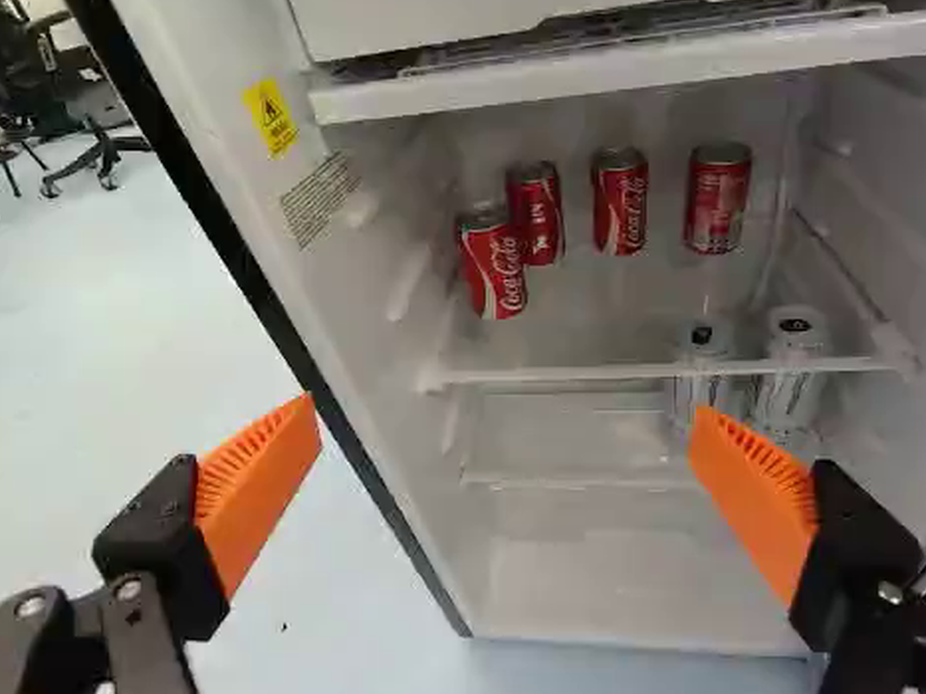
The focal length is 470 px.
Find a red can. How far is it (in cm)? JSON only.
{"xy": [619, 169], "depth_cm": 46.2}
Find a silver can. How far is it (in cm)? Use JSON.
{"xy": [788, 401], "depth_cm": 44.4}
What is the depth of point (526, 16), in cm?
23.4
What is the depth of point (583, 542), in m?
0.65
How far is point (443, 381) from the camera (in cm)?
42.4
